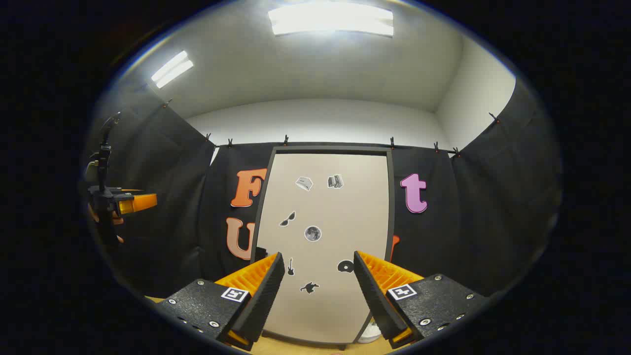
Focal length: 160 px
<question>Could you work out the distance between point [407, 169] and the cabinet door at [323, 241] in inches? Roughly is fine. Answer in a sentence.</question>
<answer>From point [407, 169] to the cabinet door at [323, 241] it is 34 inches.</answer>
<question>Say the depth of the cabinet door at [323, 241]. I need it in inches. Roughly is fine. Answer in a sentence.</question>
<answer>As far as I can tell, the cabinet door at [323, 241] is 15 inches from the camera.</answer>
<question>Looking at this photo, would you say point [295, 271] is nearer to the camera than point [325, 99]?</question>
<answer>yes</answer>
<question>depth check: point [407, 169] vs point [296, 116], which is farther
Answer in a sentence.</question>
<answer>Of the pair point [407, 169] and point [296, 116], the one farther out is point [296, 116].</answer>
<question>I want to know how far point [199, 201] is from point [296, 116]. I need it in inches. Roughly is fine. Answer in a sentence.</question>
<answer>The direct distance between point [199, 201] and point [296, 116] works out to 62 inches.</answer>
